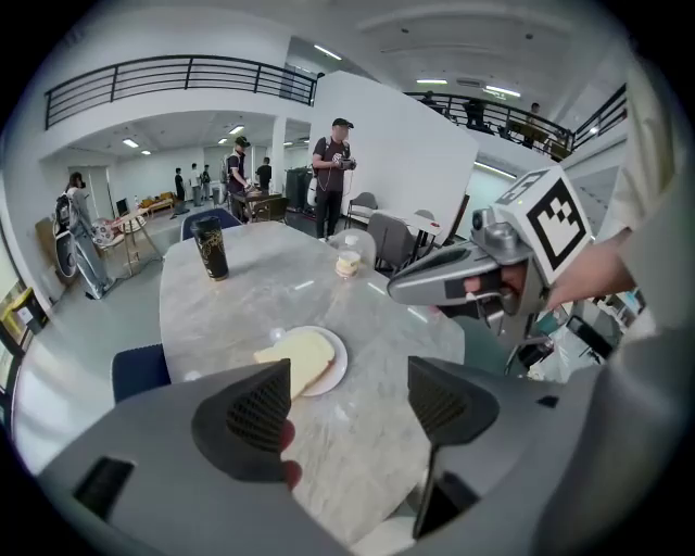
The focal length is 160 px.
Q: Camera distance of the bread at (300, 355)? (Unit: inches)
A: approx. 11.6 in
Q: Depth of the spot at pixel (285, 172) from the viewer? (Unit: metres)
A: approx. 3.312 m
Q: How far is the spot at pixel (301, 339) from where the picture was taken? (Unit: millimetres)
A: approx. 324 mm
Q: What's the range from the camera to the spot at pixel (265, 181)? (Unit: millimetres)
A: approx. 3169 mm
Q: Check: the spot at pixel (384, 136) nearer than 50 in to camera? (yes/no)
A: no
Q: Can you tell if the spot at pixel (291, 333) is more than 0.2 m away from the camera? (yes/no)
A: yes
